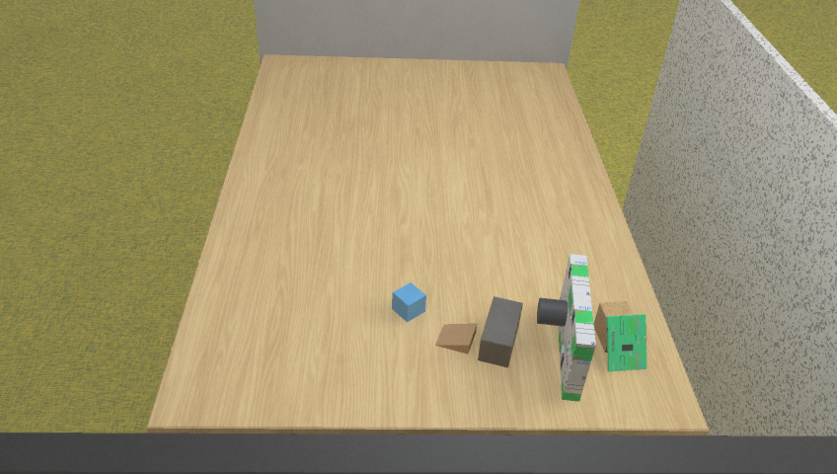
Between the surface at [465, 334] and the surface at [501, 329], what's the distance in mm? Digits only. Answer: 58
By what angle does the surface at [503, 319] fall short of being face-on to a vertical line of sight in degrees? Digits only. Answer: 0
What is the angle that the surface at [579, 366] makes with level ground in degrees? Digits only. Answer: 90
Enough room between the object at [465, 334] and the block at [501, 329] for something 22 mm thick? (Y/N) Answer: N.
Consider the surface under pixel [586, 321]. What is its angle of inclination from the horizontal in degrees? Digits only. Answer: 0
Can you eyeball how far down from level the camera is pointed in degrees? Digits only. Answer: 39
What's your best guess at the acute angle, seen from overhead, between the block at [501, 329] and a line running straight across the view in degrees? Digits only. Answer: 74
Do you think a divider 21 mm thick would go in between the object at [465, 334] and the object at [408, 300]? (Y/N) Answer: Y.
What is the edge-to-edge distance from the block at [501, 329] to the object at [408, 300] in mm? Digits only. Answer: 96
